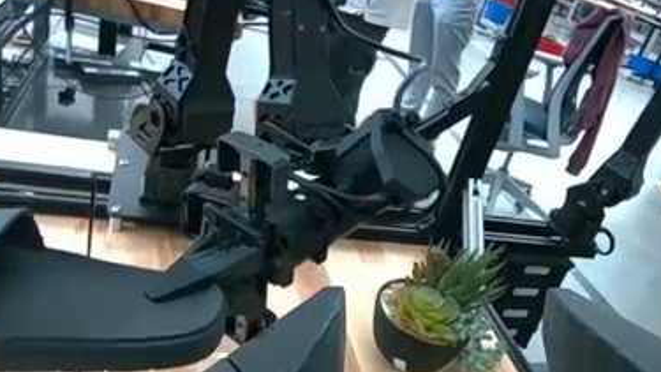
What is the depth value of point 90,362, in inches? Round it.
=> approximately 13 in
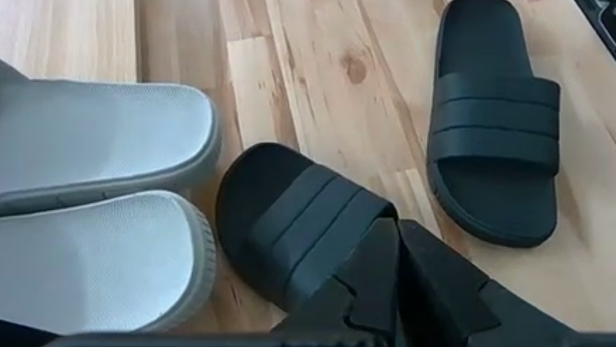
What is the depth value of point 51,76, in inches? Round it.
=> approximately 14 in
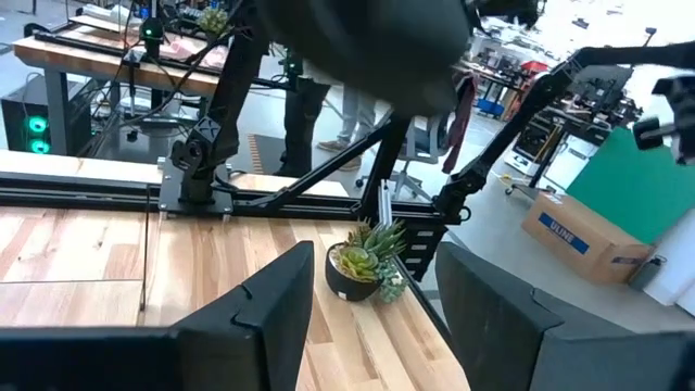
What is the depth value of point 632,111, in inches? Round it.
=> approximately 128 in
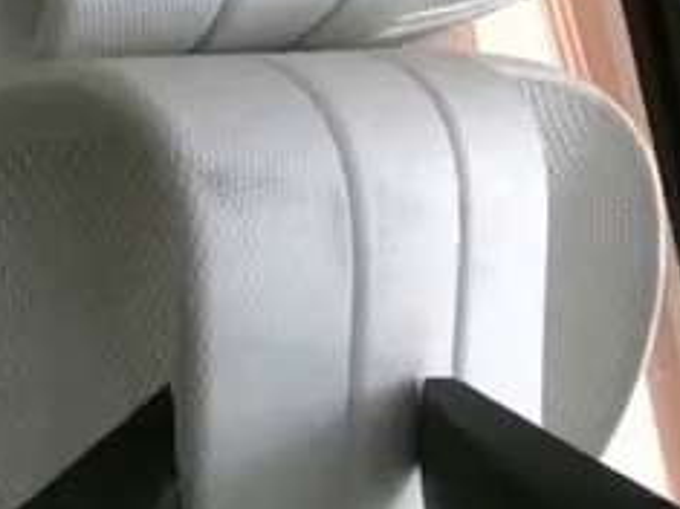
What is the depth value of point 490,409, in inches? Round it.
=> approximately 4 in
